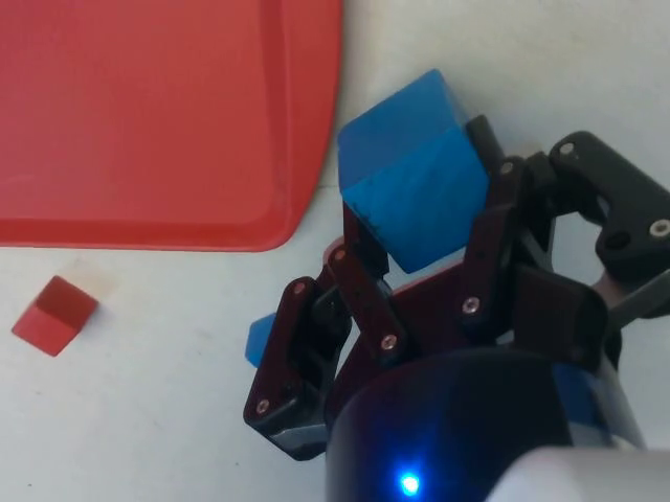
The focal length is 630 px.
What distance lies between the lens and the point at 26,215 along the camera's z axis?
345 mm

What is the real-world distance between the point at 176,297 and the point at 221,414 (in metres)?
0.105

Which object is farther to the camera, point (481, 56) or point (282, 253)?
point (282, 253)

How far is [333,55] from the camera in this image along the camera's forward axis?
25.8cm

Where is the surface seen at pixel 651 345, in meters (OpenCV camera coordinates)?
(0.189, 0.050, 0.386)

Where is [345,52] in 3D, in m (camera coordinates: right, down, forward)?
(0.004, -0.094, 0.286)

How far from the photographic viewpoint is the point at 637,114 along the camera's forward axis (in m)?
0.299

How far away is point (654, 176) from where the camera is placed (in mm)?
318

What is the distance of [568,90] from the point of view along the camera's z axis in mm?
293

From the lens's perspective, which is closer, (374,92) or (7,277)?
(374,92)

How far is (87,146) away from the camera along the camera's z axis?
318 mm

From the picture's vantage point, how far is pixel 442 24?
27.7 cm

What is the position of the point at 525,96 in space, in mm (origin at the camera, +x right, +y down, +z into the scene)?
(87, -76, 295)

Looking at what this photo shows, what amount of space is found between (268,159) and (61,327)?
0.504ft

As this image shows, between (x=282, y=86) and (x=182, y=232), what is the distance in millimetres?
110

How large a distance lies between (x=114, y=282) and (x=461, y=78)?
0.736ft

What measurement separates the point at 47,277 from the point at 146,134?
0.119 metres

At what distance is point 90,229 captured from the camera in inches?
13.52

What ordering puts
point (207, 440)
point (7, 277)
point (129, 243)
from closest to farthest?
point (129, 243) → point (7, 277) → point (207, 440)

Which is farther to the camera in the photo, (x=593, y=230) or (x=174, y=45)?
(x=593, y=230)

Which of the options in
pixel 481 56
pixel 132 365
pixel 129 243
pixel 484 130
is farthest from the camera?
pixel 132 365

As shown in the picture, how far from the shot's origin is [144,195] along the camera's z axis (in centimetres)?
33.3

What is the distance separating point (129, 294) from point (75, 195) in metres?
0.070
